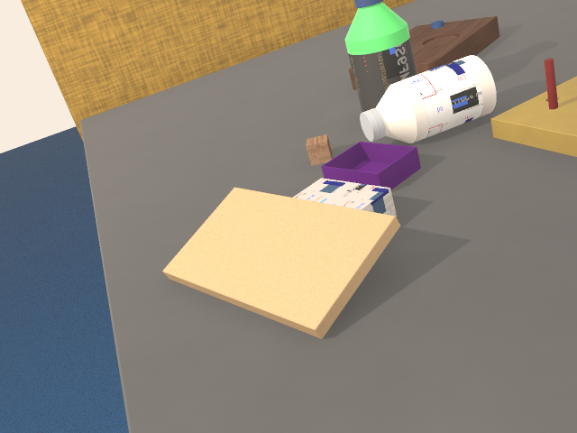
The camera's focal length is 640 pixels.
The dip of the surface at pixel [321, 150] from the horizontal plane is 90°.
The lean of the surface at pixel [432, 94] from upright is 34°.
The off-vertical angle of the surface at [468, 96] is 6°.
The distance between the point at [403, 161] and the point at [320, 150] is 11 centimeters.
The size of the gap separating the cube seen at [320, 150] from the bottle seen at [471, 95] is 4 centimeters.
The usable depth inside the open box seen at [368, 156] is 2 centimeters.
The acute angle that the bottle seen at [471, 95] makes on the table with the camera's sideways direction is 17°.
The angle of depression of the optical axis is 25°.
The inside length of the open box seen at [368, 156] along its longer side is 7 centimeters.
